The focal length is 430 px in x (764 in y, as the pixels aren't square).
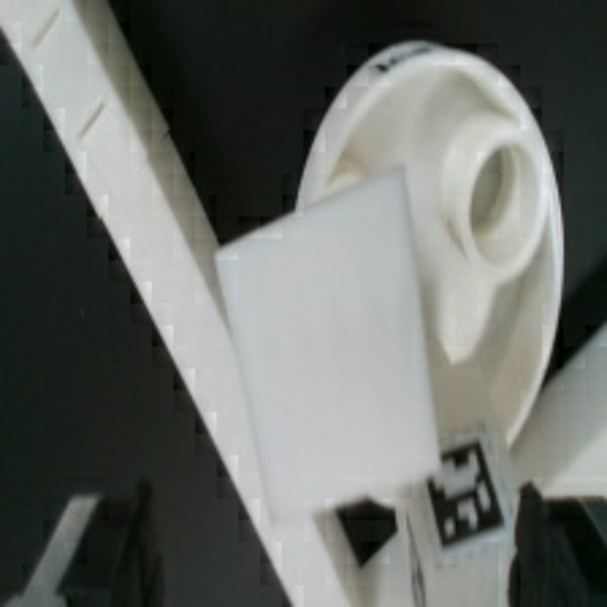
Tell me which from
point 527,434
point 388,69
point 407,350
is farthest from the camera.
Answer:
point 527,434

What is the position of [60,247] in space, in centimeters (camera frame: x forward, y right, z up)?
(17.7, -10.2, 1.2)

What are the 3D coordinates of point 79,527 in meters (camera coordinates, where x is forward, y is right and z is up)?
(0.072, -0.038, -0.021)

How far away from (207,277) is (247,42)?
5.4 cm

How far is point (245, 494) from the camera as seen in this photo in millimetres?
172

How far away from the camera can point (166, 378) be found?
0.629ft

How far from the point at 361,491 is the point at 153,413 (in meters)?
0.138

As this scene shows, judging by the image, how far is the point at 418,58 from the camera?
147mm

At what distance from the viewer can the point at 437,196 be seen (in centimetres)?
17.4

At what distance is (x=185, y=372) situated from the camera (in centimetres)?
15.9

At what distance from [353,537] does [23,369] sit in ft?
0.519

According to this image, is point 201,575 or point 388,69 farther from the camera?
point 201,575

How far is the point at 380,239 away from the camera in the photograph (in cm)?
7.4

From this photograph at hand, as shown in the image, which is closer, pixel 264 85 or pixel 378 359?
pixel 378 359

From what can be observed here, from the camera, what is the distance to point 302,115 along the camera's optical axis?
0.171 m

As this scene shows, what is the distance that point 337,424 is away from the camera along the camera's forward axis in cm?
8.1

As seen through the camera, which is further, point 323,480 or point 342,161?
point 342,161

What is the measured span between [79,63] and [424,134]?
0.122 meters

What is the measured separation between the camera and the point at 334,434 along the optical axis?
0.082m

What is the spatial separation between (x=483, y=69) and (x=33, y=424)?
203mm

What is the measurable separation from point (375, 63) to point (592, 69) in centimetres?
9.1

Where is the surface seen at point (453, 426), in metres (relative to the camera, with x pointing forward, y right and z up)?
(0.152, 0.052, -0.026)

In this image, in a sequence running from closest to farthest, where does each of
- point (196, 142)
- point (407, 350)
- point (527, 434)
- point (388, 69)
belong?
point (407, 350) < point (388, 69) < point (196, 142) < point (527, 434)
